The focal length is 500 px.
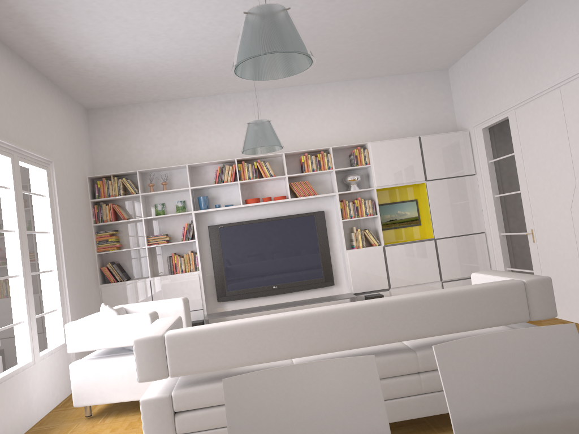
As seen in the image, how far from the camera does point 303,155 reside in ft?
23.8

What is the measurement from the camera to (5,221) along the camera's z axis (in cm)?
442

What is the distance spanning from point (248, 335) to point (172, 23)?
10.6 ft

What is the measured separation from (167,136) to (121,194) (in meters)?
1.07

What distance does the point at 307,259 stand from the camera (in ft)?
23.3

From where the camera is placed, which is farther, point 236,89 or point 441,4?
point 236,89

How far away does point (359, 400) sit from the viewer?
1514 millimetres

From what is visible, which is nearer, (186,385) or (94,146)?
(186,385)

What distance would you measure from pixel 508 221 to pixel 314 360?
4824mm

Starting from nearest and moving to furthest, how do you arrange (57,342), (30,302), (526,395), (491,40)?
(526,395) → (30,302) → (57,342) → (491,40)

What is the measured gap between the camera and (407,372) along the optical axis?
3.06 m

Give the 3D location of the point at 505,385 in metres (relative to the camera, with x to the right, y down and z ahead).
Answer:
(0.67, 0.55, 1.56)

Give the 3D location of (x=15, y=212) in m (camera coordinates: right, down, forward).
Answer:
(-2.49, 0.06, 4.55)

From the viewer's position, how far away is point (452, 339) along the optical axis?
3.24 meters

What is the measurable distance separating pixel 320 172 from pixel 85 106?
341cm

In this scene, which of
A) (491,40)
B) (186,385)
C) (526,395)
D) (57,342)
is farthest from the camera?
(491,40)

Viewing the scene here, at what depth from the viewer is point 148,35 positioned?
502 cm

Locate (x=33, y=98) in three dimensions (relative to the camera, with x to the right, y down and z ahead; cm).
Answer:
(-269, -114, 527)

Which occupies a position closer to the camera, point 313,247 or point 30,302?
point 30,302

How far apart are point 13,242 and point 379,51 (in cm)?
468

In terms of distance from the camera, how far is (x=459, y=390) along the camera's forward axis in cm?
153

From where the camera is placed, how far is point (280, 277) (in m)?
7.04

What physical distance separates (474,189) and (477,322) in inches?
172
